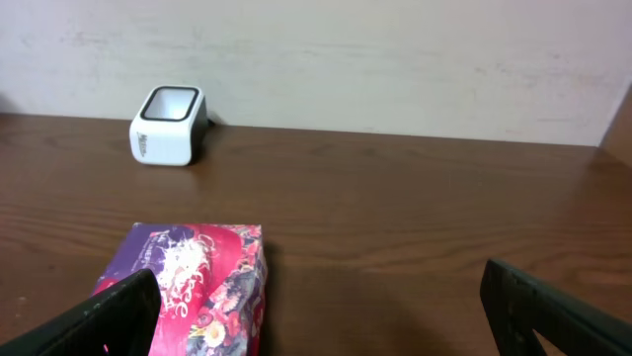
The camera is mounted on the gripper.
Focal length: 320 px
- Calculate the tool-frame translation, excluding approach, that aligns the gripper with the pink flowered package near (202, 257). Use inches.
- Move the gripper 3.3 inches left and 3.2 inches down.
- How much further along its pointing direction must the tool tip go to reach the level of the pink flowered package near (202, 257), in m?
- About 0.119 metres, forward only.
